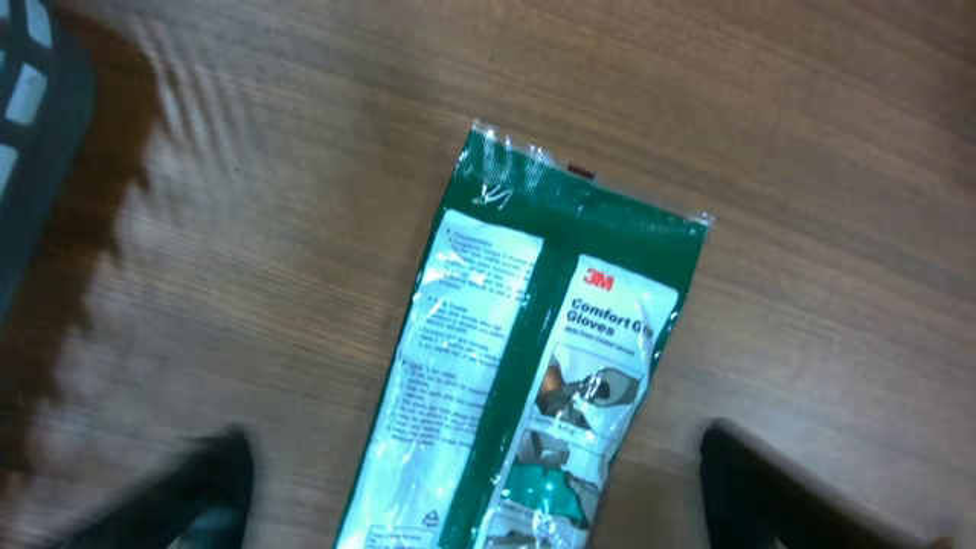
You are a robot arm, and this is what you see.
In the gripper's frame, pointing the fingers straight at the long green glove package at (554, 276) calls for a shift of 0.033 m to the right and 0.038 m down.
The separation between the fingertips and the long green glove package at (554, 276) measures 0.161 m.
